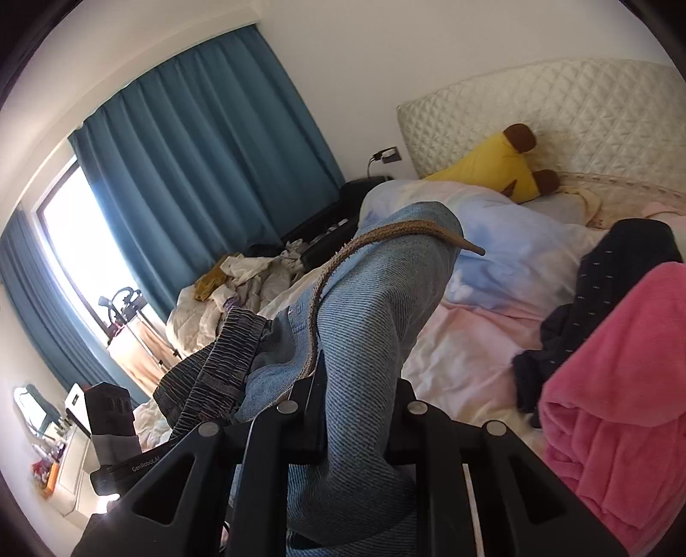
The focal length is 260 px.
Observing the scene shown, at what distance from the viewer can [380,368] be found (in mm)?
83

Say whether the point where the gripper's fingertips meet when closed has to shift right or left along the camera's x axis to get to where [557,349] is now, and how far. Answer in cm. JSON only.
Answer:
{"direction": "right", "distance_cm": 29.8}

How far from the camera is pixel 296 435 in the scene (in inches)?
2.71

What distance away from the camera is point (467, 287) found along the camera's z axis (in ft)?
1.663

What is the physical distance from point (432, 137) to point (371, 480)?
1.121 meters

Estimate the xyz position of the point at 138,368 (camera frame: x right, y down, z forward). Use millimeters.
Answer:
(-1444, 552, 1311)

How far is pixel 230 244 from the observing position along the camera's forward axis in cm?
172.2

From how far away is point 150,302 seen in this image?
4.850 feet

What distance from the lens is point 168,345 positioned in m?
1.426

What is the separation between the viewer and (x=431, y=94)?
0.797m

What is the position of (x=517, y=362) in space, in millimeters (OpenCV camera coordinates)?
(269, 119, 347)

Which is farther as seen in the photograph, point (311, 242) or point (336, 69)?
point (311, 242)

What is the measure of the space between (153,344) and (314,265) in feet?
4.417

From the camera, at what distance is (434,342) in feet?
1.635

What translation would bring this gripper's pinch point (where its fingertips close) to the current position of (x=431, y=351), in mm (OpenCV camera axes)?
(160, 88, 356)

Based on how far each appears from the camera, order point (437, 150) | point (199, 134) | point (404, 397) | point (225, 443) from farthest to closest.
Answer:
point (199, 134), point (437, 150), point (404, 397), point (225, 443)

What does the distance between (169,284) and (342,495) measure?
6.483 ft

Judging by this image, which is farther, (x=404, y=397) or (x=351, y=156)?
(x=351, y=156)

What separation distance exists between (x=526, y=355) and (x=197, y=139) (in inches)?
80.58

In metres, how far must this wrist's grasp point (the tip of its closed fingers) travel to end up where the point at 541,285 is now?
0.404

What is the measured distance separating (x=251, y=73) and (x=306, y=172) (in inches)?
37.81

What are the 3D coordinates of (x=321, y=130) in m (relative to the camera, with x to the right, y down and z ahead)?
(-0.210, -1.209, 1.743)

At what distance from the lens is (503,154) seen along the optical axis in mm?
559

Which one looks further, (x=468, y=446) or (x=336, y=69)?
(x=336, y=69)

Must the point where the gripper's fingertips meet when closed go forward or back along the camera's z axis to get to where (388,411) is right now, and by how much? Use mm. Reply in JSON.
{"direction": "back", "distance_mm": 54}

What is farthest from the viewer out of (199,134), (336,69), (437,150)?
(199,134)

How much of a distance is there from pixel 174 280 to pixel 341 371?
1948 mm
